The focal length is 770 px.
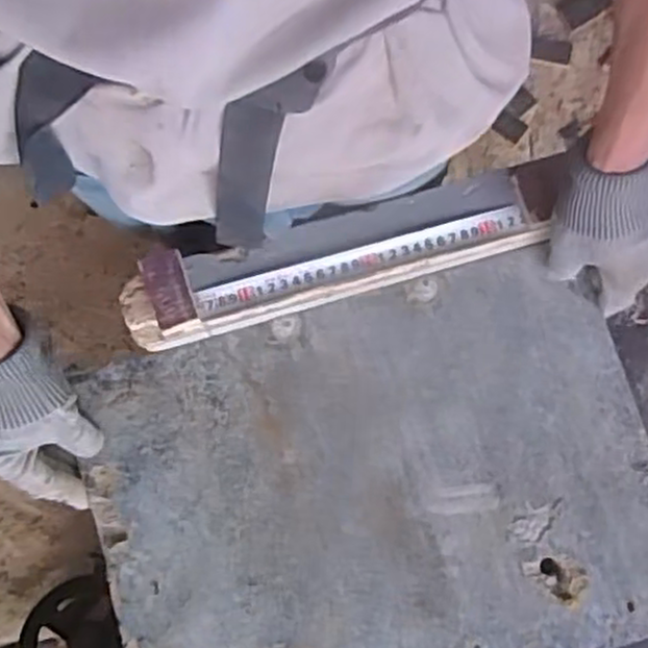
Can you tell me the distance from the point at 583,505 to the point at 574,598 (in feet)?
0.242

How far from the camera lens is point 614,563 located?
59.8cm

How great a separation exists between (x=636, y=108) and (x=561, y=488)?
0.971 feet

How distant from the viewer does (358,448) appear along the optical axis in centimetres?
62.2

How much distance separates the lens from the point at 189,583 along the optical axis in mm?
594

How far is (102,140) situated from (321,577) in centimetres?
35.9

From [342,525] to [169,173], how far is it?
30.6 centimetres

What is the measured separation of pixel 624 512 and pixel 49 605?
0.566 m

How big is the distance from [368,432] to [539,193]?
23.6 centimetres

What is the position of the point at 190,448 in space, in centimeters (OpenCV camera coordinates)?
(-10.8, 10.4, 62.4)

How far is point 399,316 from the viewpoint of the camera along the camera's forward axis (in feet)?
2.128

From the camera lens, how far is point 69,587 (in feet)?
2.560

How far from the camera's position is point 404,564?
23.63 inches

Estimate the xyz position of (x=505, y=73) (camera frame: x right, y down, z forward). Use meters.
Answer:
(0.115, -0.154, 0.492)

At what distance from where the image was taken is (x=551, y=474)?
2.016 feet

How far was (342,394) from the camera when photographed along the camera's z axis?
24.91 inches

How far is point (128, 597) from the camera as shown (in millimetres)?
588

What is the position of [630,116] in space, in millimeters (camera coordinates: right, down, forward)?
(193, -128, 487)
